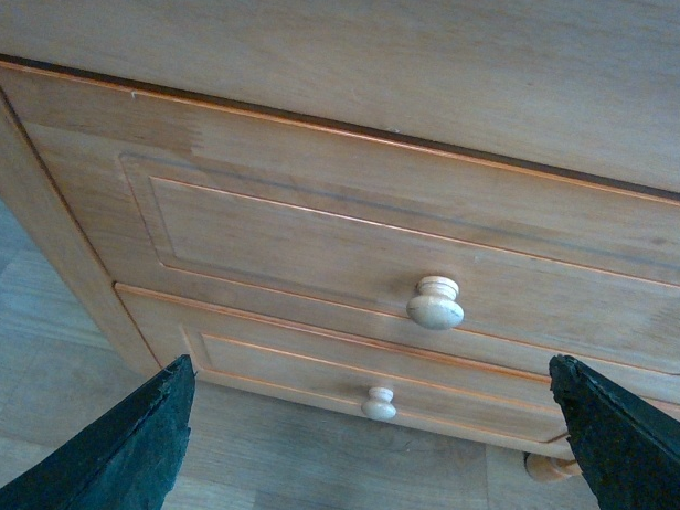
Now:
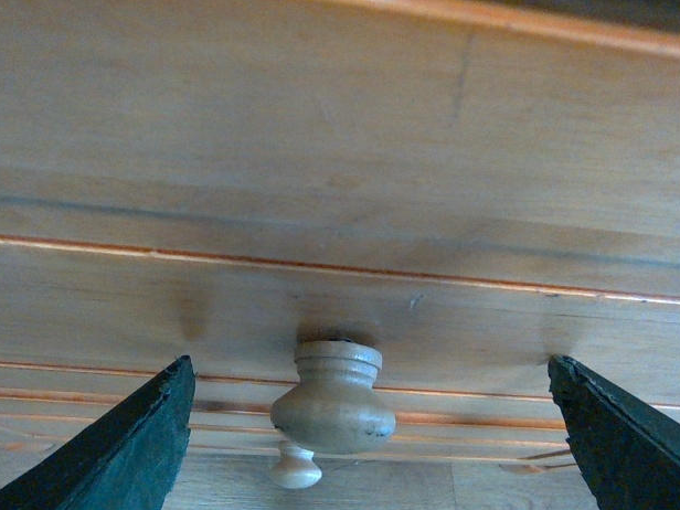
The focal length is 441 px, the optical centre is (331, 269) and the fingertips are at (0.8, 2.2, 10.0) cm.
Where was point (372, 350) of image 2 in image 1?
[454, 282]
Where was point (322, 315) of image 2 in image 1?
[433, 261]
